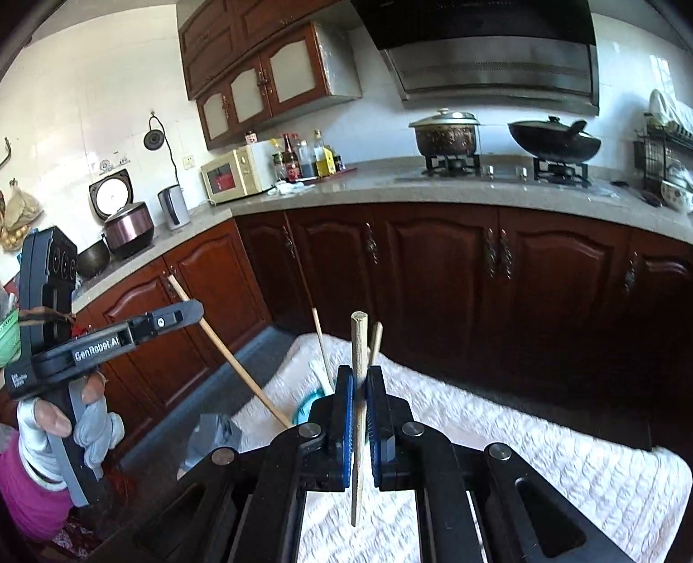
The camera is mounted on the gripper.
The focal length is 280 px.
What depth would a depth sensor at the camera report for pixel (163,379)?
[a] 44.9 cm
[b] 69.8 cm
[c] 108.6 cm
c
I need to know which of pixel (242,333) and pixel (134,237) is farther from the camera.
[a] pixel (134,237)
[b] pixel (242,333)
b
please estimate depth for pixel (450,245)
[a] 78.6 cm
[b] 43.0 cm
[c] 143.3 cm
a
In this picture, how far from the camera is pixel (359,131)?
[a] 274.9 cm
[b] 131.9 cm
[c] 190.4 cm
b
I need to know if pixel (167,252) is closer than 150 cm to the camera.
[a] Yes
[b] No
a
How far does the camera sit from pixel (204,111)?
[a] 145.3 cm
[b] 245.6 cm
a
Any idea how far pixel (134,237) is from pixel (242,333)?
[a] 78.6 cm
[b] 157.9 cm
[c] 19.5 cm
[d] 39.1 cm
a
